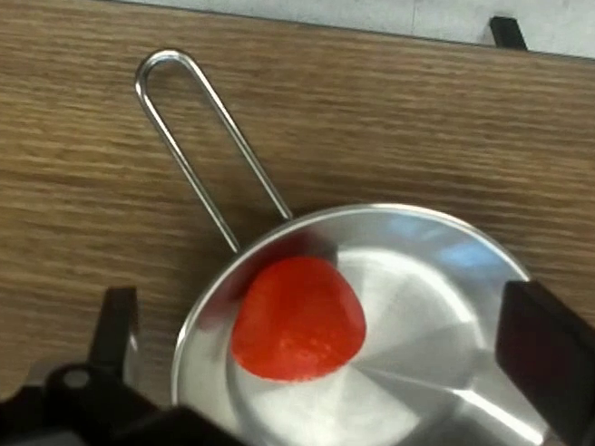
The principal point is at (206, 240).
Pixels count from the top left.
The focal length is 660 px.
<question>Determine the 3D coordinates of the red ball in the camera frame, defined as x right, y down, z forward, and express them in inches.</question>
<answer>1.3, 1.1, 8.4</answer>
